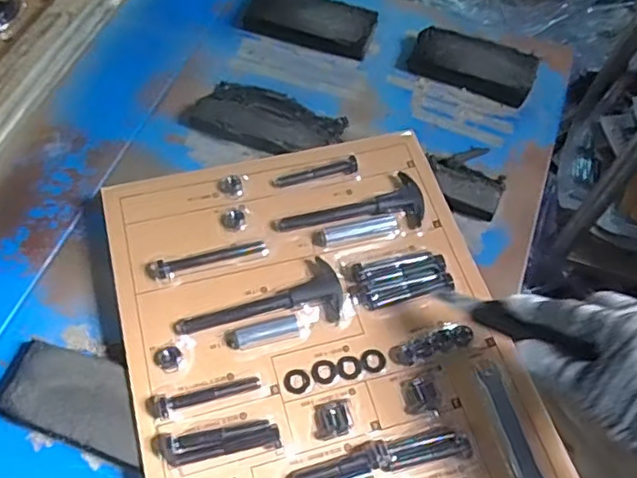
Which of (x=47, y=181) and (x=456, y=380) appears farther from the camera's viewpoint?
(x=47, y=181)

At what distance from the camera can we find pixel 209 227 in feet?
1.769

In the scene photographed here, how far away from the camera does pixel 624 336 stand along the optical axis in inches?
14.23

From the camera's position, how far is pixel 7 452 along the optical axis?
461 mm

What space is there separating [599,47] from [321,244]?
1868 millimetres

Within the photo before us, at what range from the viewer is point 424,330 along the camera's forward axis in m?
0.503

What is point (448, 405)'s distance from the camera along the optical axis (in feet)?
1.550

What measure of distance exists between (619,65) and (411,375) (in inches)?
58.27

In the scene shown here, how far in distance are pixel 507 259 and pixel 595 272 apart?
103.8cm

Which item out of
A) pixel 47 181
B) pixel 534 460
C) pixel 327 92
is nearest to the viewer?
pixel 534 460

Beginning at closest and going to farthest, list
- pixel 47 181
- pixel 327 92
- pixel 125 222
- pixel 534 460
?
pixel 534 460, pixel 125 222, pixel 47 181, pixel 327 92

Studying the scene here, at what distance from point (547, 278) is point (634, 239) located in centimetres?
21.4

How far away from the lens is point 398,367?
19.10 inches

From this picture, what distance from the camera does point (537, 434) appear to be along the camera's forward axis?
46.4 cm

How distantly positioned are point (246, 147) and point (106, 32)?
25.1 cm

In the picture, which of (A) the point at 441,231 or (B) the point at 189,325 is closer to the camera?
(B) the point at 189,325

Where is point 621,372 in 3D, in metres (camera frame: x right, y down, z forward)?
(0.179, 0.079, 0.358)

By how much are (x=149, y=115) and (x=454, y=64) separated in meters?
0.338

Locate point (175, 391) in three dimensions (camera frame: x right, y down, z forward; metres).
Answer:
(-0.111, 0.118, 0.462)

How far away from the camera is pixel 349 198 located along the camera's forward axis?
565mm

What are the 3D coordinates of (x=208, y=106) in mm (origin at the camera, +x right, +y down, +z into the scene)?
(-115, -138, 625)

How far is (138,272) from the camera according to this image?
513 millimetres

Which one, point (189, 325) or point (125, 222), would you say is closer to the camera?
point (189, 325)
